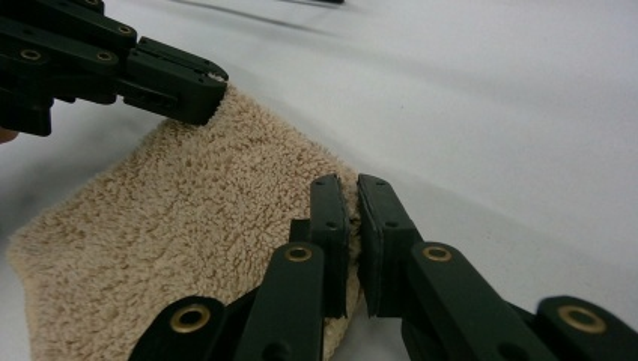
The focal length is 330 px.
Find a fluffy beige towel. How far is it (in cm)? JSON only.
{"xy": [169, 230], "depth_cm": 12.2}
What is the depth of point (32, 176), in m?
0.20
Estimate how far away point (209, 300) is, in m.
0.06
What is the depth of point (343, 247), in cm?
7.6
